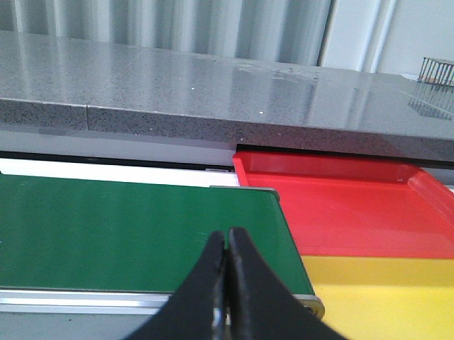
Q: Which way, right or left, should the yellow tray at pixel [376, 297] be shifted to be centred horizontally in the image?
A: left
Q: Which horizontal direction must the shallow red plastic tray at pixel [349, 207] itself travel to be centred in the picture?
A: left
Q: The shallow red plastic tray at pixel [349, 207] is the goal: which vertical direction on screen gets the yellow tray at pixel [376, 297] there?
A: up
